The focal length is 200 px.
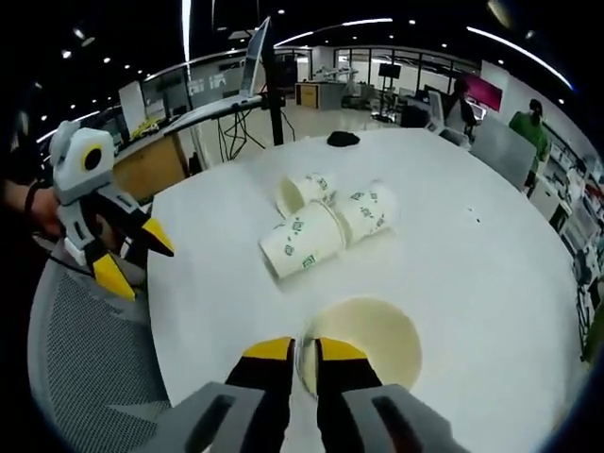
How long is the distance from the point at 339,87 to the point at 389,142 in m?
4.56

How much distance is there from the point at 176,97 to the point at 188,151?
3.99 m

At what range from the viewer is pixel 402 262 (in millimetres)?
248

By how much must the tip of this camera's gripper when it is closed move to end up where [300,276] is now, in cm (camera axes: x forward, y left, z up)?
(11.3, 1.5, 1.0)

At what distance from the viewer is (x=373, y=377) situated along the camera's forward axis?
0.06m

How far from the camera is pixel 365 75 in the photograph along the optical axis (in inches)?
136.24

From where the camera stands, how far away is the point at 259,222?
30.9 cm

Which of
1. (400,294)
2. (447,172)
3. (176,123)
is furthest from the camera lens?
(447,172)

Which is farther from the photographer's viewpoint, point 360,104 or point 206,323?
point 360,104

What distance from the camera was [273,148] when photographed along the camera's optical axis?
0.52 meters

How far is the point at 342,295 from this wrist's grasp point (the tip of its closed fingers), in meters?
0.10

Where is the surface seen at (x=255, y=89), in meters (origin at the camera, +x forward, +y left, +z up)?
(0.377, 0.119, 0.373)

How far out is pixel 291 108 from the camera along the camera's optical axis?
4.14m

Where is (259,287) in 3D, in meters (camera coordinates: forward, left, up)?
(0.232, 0.054, -0.058)

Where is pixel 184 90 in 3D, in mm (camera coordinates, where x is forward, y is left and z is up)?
(3535, 3275, 4124)

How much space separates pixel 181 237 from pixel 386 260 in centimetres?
32.5

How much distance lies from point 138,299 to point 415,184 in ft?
1.88

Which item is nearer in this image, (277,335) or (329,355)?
(329,355)

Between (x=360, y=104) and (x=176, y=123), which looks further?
(x=360, y=104)

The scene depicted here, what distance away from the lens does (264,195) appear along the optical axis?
357 millimetres

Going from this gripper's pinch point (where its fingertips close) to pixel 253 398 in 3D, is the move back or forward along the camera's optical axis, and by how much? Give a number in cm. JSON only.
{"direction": "back", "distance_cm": 7.8}

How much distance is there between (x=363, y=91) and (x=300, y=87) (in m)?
1.57

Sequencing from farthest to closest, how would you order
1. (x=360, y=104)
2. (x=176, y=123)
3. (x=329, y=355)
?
1. (x=360, y=104)
2. (x=176, y=123)
3. (x=329, y=355)

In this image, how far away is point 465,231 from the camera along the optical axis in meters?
0.28

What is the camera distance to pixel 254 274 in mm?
244

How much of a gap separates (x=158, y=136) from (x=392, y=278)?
1.83 m

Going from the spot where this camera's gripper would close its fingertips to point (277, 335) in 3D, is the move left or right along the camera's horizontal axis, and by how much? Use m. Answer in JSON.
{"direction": "left", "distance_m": 0.038}
